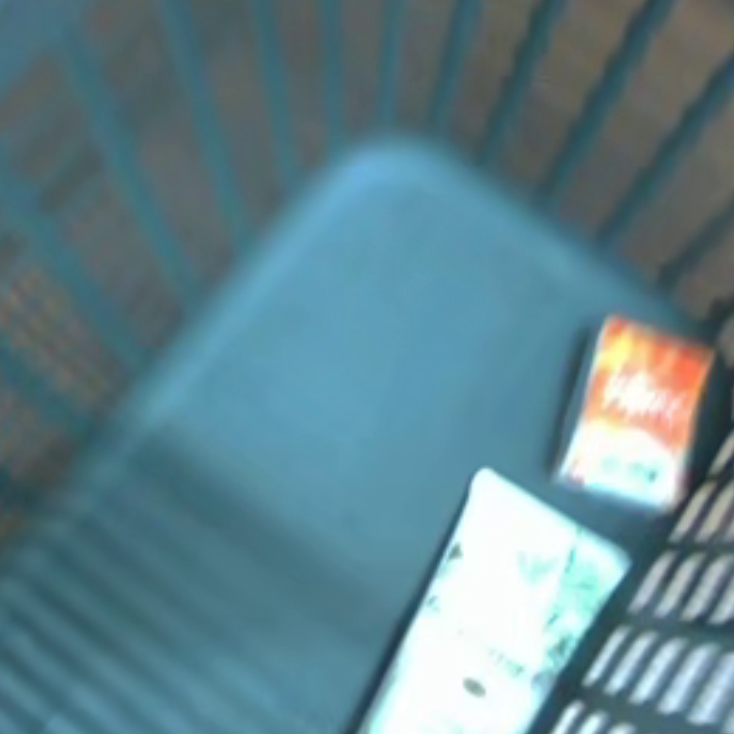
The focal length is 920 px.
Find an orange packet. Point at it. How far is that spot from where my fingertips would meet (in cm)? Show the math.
Where the fingertips would meet: pixel (366, 640), depth ≈ 9.5 cm
Orange packet: pixel (628, 455), depth ≈ 40.0 cm
Forward = object depth − fingertip depth = 40.0 − 9.5 = 30.5 cm
Right of the fingertips ≈ 11.1 cm
Down from the fingertips ≈ 2.8 cm
Total distance = √(forward² + right² + down²) = √(30.5² + 11.1² + 2.8²) = 32.6 cm
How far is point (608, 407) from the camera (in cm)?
40.8
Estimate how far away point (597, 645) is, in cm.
38.3
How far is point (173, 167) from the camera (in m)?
0.318
